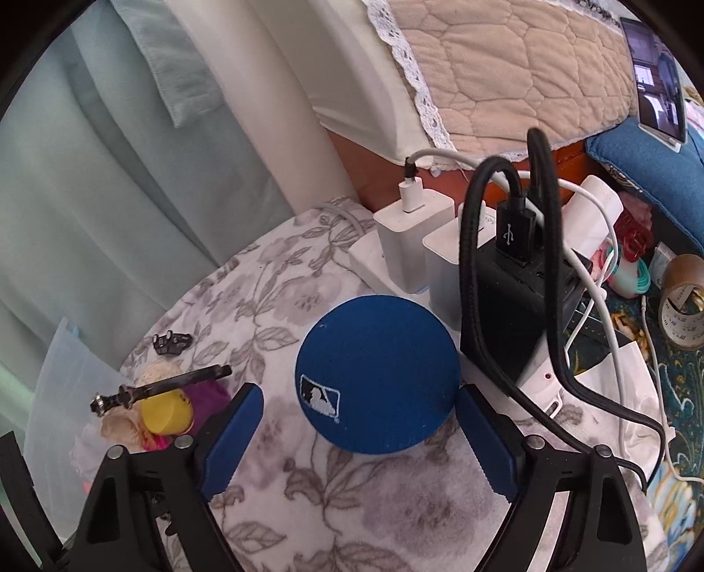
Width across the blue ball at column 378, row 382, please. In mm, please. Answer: About 71 mm
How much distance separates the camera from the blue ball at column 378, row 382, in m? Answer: About 0.101 m
